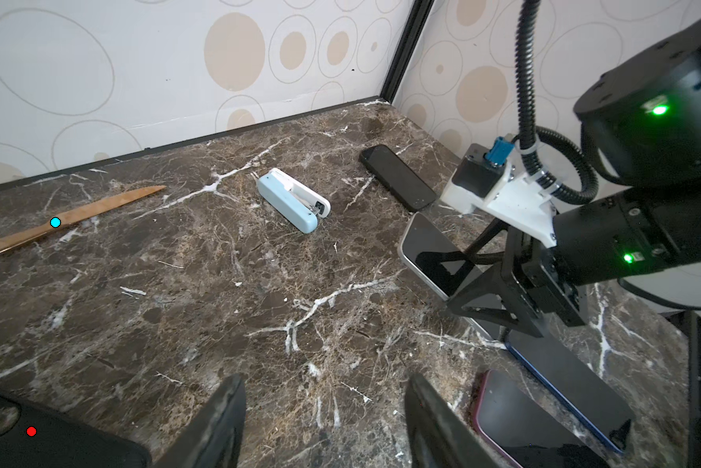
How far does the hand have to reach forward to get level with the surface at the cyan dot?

21.0 centimeters

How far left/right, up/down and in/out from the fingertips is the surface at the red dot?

left by 21.8 centimeters, down by 12.3 centimeters and forward by 5.8 centimeters

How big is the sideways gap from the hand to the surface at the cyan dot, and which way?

left by 29.1 centimeters

